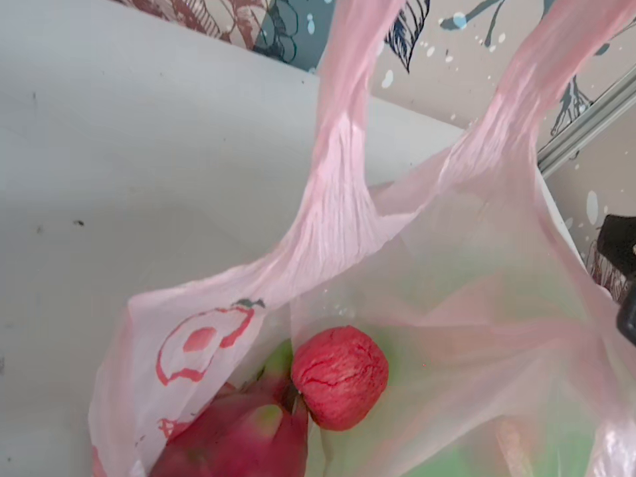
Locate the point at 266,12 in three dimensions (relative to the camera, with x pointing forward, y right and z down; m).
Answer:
(0.591, -0.054, -0.256)

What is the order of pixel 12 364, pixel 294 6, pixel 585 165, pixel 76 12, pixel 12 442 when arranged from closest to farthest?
pixel 12 442, pixel 12 364, pixel 76 12, pixel 294 6, pixel 585 165

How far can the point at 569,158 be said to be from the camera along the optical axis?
0.89 meters

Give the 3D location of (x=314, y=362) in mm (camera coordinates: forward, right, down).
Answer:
(329, 0, 84)

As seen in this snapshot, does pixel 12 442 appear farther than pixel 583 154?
No

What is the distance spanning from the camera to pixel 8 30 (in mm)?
460

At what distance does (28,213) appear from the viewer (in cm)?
38.4

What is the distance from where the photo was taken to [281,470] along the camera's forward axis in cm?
27.7

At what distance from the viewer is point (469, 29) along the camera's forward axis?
655 mm

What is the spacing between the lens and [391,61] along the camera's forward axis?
0.68 m

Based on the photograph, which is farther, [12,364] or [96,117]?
[96,117]

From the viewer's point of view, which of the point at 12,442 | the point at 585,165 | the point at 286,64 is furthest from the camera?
the point at 585,165

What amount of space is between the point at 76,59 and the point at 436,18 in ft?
1.42

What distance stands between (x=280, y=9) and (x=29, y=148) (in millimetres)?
320

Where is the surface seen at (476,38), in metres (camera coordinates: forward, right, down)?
(0.667, 0.246, -0.290)

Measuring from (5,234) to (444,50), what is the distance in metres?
0.57

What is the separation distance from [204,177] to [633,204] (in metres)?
0.76

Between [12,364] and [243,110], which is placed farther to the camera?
[243,110]

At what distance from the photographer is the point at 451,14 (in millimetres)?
629

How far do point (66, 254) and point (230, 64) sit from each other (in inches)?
11.47

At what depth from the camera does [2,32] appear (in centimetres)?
45.6

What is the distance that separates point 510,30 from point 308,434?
63.3 cm

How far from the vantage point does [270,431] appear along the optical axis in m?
0.28
